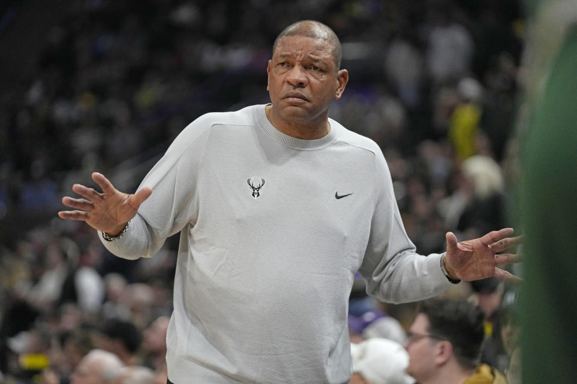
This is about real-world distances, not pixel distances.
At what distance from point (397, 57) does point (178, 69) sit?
322 inches

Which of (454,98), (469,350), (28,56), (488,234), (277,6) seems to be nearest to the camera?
(488,234)

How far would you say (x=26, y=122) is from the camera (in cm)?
3206

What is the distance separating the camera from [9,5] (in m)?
25.9

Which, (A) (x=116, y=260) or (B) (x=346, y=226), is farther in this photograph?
(A) (x=116, y=260)

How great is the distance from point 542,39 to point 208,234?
3.92m

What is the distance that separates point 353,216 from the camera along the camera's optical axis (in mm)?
5805

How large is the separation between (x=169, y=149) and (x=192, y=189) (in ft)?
0.78

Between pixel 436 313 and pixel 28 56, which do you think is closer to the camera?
pixel 436 313

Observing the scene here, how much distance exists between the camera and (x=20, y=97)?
105 feet

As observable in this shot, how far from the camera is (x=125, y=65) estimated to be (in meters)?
32.9

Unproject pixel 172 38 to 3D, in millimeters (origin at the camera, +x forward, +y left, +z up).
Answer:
(33187, 2341, 3107)

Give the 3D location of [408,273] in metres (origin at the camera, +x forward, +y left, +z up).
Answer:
(6.06, -0.44, -0.30)

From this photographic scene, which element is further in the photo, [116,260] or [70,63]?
[70,63]

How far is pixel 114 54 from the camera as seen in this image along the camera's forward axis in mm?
33562

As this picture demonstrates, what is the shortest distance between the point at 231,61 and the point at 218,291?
81.6 ft

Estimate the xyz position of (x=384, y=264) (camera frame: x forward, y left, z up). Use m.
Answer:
(6.24, -0.36, -0.28)

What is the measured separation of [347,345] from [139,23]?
95.2 ft

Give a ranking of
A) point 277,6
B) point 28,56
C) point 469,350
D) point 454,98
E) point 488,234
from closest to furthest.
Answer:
point 488,234 < point 469,350 < point 454,98 < point 28,56 < point 277,6

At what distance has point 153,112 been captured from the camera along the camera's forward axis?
1174 inches

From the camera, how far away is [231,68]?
2961 cm

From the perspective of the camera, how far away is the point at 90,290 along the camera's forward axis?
20328 mm

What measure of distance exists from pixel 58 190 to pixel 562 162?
26614 millimetres
